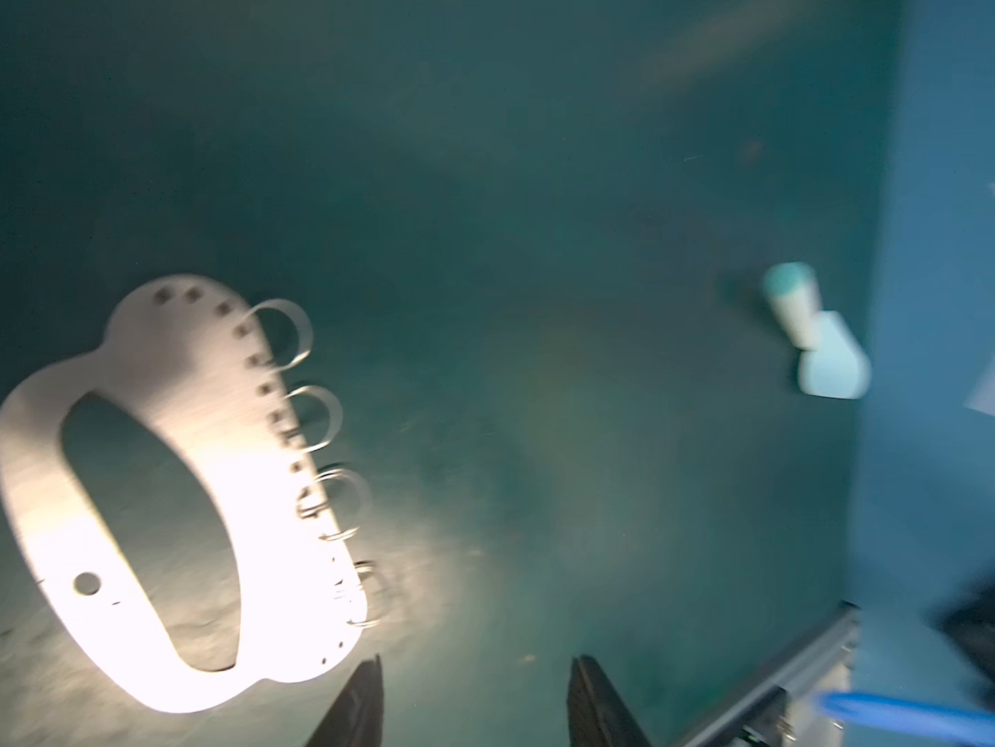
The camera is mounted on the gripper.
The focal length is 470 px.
left/right distance from the fingertips to the pale blue spade near (817, 341)
Measure in centimetres. Round it.
Answer:
31 cm right
If the gripper moves 20 cm in the direction it points, is it still short of the pale blue spade near (817, 341), or not? Write 1 for yes and 0 for no.
Answer:
1
